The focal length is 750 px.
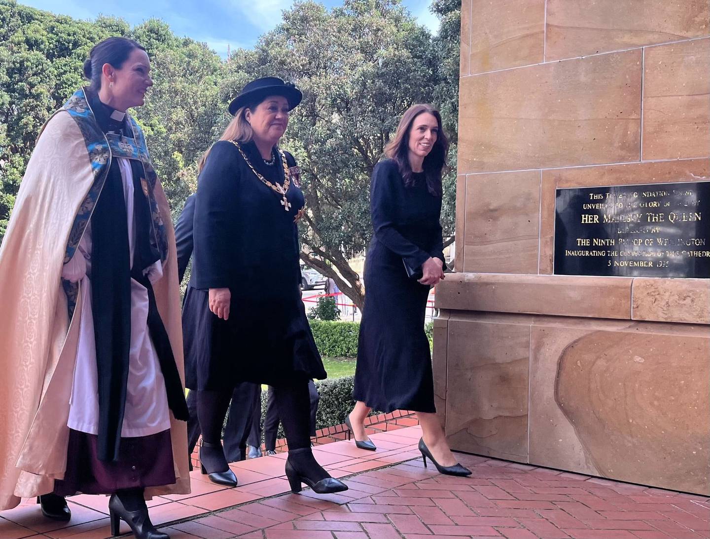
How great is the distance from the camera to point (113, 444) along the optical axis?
2.81 metres

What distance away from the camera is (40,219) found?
295 cm

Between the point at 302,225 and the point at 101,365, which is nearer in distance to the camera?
the point at 101,365

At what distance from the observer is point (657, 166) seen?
3982 millimetres

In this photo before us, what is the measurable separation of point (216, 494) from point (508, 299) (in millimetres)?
2002

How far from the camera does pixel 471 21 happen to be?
4.72 meters

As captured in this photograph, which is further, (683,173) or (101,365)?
(683,173)

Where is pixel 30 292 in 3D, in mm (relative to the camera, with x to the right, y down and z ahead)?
(-1260, 89, 2930)

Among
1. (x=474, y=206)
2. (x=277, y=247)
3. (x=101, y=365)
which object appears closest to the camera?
(x=101, y=365)

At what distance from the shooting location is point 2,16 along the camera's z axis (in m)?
21.9

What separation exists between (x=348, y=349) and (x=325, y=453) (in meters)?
13.5

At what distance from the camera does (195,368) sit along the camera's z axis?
381 centimetres

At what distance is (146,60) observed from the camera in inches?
123

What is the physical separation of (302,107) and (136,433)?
13737mm

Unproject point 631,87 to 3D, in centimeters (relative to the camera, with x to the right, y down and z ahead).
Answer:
(149, -98, 407)

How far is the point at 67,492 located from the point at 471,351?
2.56 metres

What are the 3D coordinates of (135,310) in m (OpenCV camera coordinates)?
(-0.87, 0.16, 3.00)

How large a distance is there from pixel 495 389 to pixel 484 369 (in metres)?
0.14

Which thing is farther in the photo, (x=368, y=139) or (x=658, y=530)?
(x=368, y=139)

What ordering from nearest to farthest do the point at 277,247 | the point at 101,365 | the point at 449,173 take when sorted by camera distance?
1. the point at 101,365
2. the point at 277,247
3. the point at 449,173

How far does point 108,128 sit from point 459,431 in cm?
280

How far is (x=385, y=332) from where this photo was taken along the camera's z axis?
14.1 ft

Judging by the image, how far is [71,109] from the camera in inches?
118
